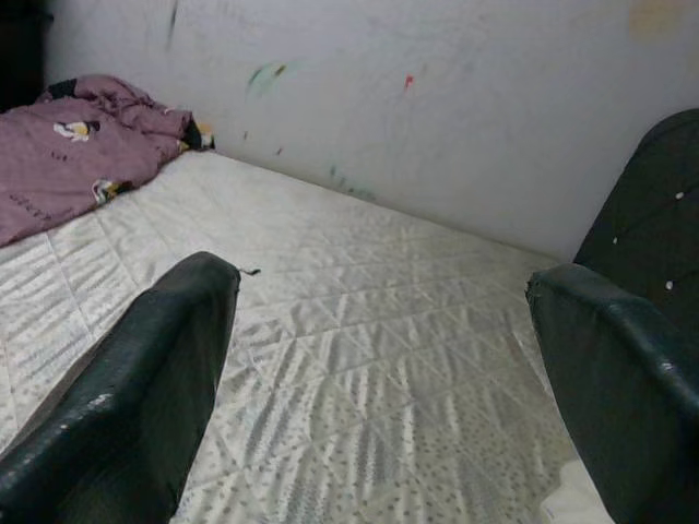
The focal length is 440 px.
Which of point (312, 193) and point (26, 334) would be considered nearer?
point (26, 334)

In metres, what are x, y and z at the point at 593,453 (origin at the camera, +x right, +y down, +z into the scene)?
(0.043, 0.035, 0.079)

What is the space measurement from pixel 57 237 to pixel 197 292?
856 mm

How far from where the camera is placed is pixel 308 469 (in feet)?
1.694

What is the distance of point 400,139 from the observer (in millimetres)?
1323

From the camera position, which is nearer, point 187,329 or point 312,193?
point 187,329

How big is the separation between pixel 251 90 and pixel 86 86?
1.566ft

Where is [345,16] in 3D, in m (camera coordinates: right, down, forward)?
(-0.012, -0.658, 1.220)

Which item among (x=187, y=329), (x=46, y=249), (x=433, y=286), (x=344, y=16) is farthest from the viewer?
(x=344, y=16)

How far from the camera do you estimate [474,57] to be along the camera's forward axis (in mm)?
1214

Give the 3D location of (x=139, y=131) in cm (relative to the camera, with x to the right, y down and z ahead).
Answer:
(-59.5, -35.3, 125.4)

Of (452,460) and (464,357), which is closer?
(452,460)

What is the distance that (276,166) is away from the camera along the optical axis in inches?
55.39

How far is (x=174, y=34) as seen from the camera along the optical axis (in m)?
1.290

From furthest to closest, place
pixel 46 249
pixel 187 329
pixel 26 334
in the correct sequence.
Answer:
pixel 46 249, pixel 26 334, pixel 187 329

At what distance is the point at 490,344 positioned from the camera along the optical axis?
0.861 metres

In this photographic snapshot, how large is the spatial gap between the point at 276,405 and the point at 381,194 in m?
0.919

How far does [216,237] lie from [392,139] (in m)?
0.644

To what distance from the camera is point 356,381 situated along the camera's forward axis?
2.187ft

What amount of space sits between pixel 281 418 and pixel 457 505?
237 millimetres

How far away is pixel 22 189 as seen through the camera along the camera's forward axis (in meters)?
0.847

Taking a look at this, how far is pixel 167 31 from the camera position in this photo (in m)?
1.288

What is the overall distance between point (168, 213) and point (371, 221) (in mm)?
536
